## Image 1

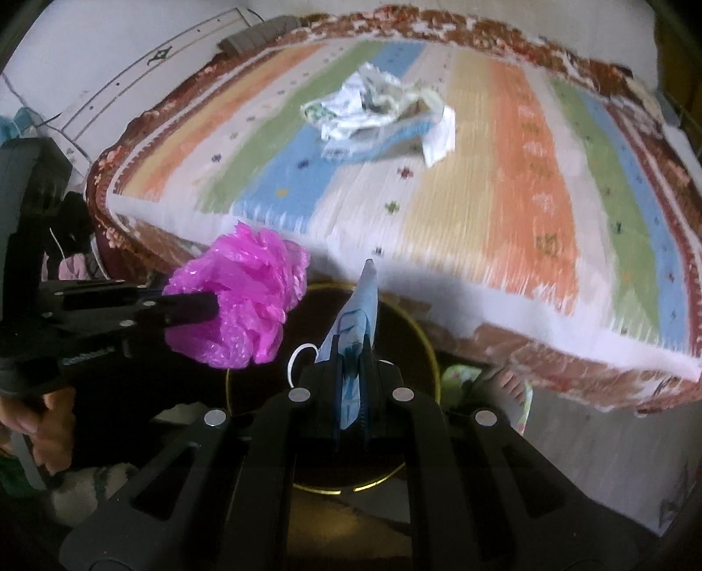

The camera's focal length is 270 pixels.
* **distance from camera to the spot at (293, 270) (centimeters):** 18.0
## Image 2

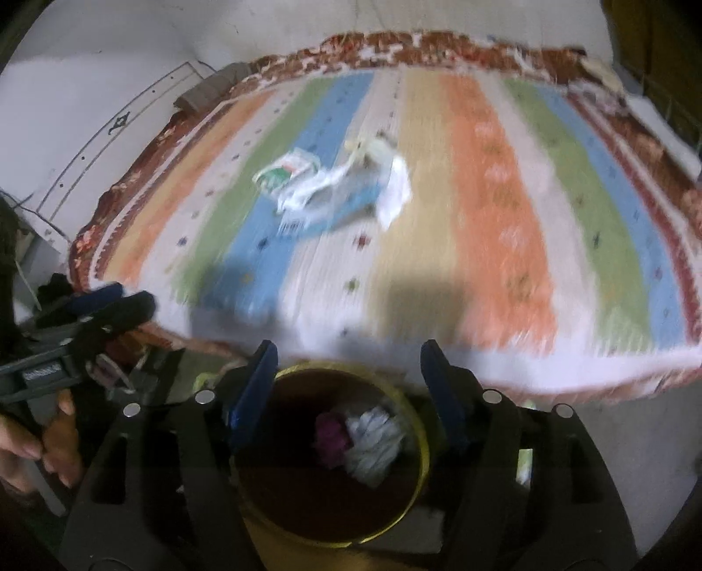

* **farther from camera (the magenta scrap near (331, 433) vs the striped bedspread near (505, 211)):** magenta scrap
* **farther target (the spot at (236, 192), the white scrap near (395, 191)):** spot at (236, 192)
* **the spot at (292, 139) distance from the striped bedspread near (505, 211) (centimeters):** 44.1
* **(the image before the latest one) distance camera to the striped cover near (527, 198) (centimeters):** 27.9
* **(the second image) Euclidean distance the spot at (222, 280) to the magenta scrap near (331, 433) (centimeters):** 33.5
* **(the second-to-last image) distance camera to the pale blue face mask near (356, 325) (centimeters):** 12.1
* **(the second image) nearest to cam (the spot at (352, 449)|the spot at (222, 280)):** spot at (222, 280)
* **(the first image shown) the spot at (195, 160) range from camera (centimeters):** 42.1
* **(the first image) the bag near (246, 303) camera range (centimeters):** 15.4
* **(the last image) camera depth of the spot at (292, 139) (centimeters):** 51.9
